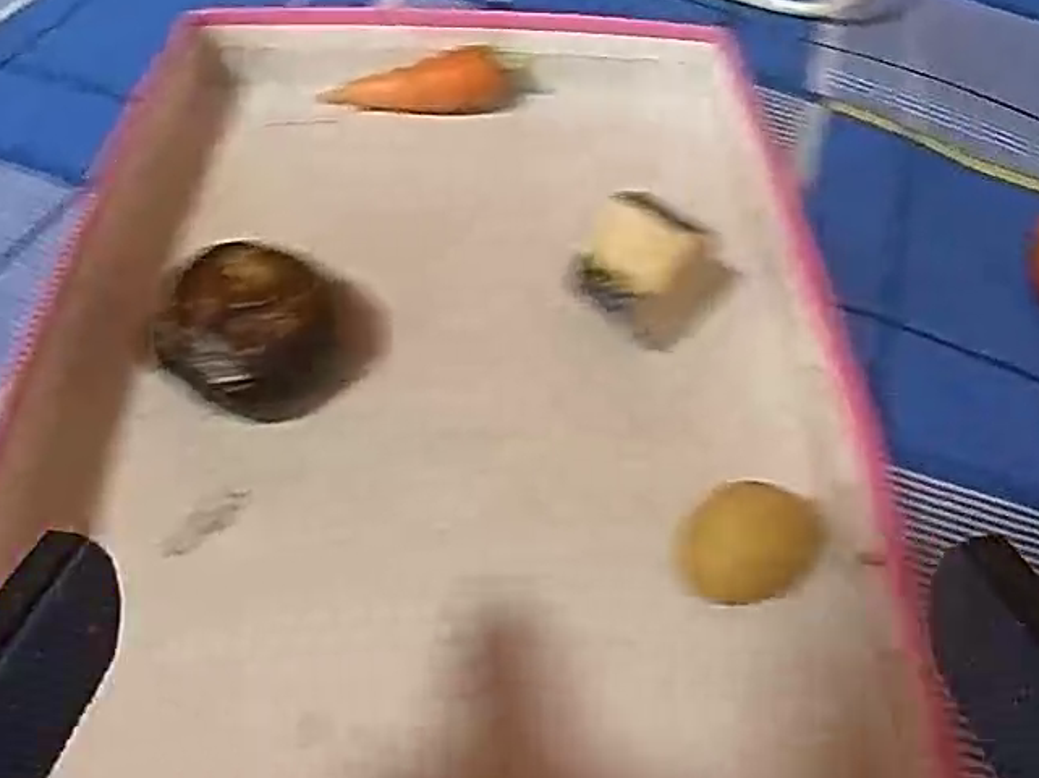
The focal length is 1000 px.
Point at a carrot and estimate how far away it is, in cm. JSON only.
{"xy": [462, 81], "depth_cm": 33.0}
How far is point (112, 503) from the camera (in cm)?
21.2
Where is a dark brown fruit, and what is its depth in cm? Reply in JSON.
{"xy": [246, 330], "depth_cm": 22.6}
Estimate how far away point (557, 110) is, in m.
0.345
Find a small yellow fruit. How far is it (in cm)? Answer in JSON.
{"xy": [750, 541], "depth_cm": 19.3}
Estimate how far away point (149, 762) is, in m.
0.166
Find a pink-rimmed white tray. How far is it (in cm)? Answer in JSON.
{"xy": [416, 761], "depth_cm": 17.3}
